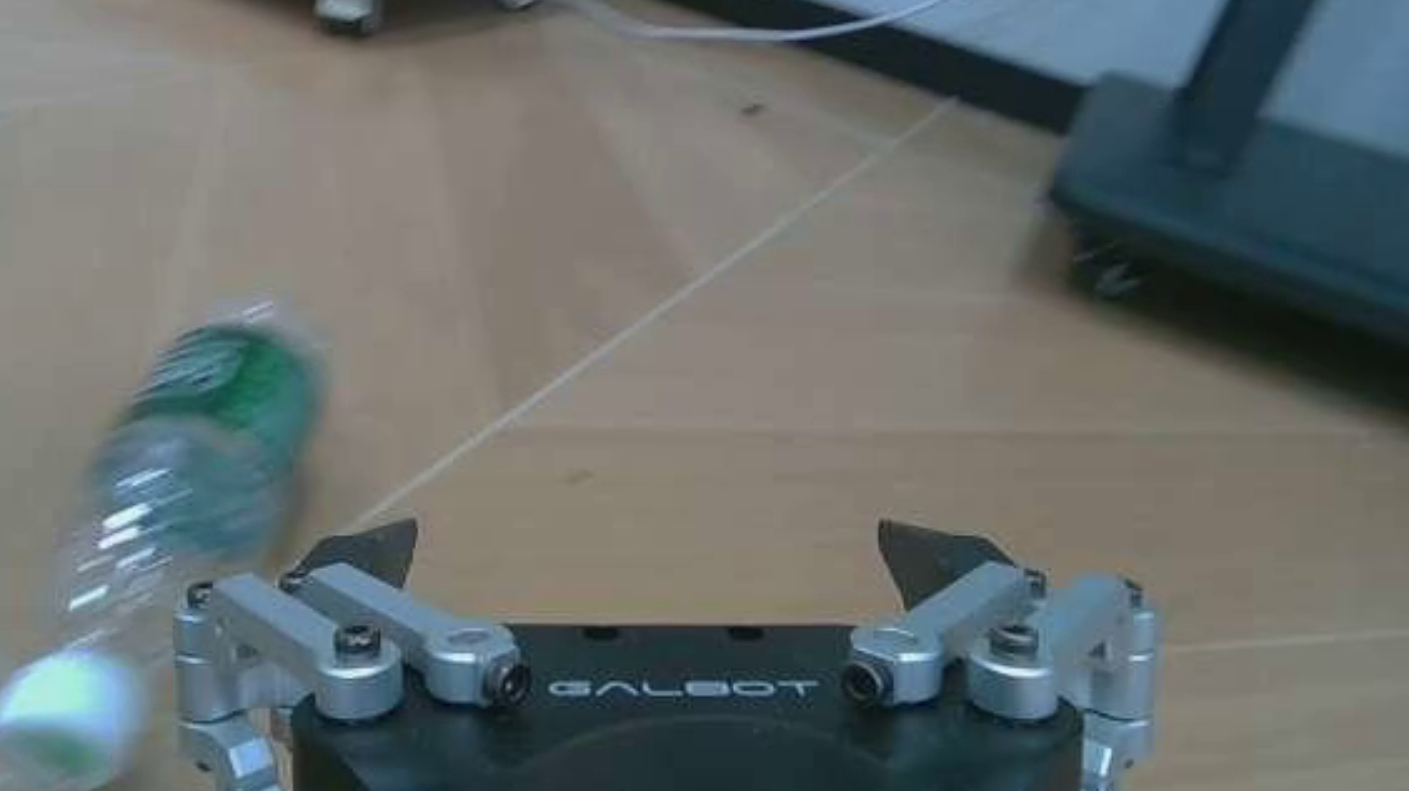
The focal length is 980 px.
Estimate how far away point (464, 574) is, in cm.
34.8
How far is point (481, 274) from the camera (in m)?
0.539
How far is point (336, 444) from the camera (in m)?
0.396
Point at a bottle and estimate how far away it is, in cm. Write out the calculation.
Position in the image: (188, 484)
Opposite edges: (8, 772), (291, 327)
Apparent span = sqrt((291 - 8)^2 + (772 - 327)^2) = 527 px
True span: about 16.3 cm
Depth = focal length * true span / apparent span = 980 * 16.3 / 527 = 30.3 cm
